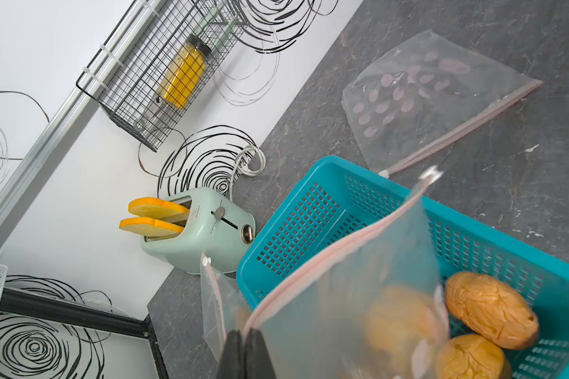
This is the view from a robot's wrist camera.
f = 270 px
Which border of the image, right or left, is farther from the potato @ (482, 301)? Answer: Left.
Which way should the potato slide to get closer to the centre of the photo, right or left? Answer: Left.
